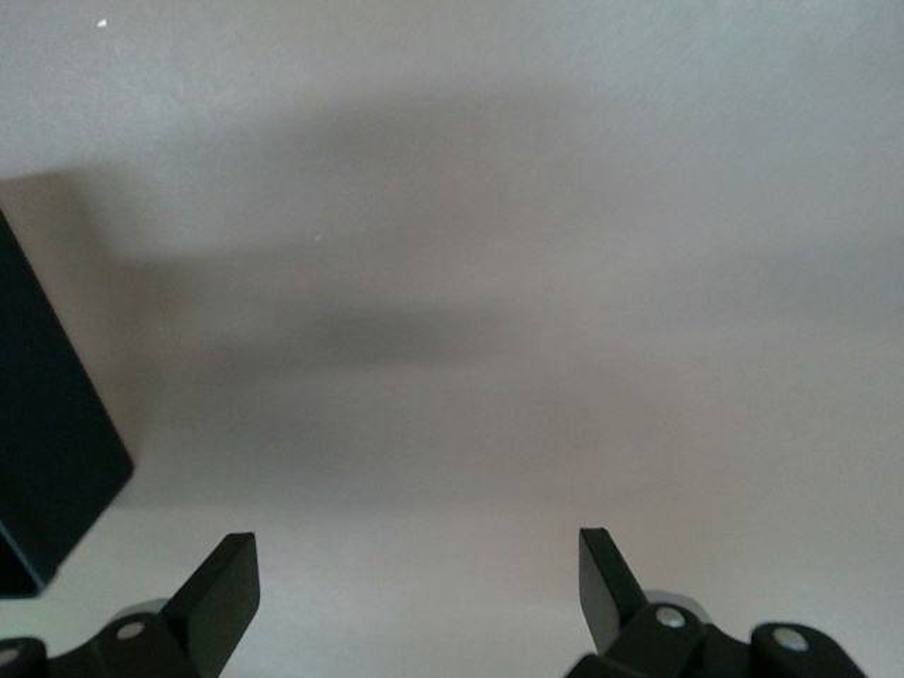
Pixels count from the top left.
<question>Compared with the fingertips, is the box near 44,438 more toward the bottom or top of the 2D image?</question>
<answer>The box near 44,438 is nearer the top of the 2D image than the fingertips.</answer>
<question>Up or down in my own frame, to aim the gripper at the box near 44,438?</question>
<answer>It's down.</answer>
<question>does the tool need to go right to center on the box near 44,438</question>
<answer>no</answer>
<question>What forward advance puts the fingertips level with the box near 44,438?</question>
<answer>Close to 17.4 centimeters.</answer>
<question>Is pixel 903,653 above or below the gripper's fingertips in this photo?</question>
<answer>Pixel 903,653 appears below the gripper's fingertips in the photo.</answer>
